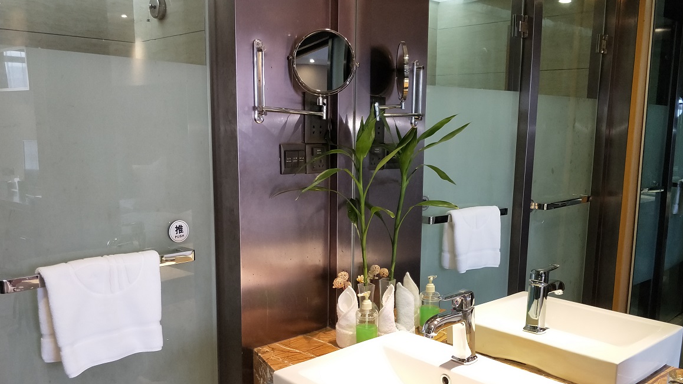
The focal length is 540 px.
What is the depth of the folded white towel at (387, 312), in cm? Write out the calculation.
Opposite edges: (388, 285), (391, 333)
Actual size ~ 14.4 cm
Size in pixels = sqrt((391 - 388)**2 + (333 - 285)**2) = 48 px
Depth = focal length * actual size / size in pixels = 540 * 14.4 / 48 = 162.0 cm
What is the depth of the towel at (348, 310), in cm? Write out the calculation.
Opposite edges: (346, 281), (343, 348)
Actual size ~ 20.0 cm
Size in pixels = sqrt((346 - 343)**2 + (348 - 281)**2) = 67 px
Depth = focal length * actual size / size in pixels = 540 * 20.0 / 67 = 161.2 cm
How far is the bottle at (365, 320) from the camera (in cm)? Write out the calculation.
Opposite edges: (367, 291), (367, 340)
Actual size ~ 13.5 cm
Size in pixels = 340 - 291 = 49 px
Depth = focal length * actual size / size in pixels = 540 * 13.5 / 49 = 148.8 cm
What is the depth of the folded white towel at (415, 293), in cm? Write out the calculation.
Opposite edges: (404, 275), (419, 325)
Actual size ~ 16.9 cm
Size in pixels = sqrt((419 - 404)**2 + (325 - 275)**2) = 52 px
Depth = focal length * actual size / size in pixels = 540 * 16.9 / 52 = 175.5 cm
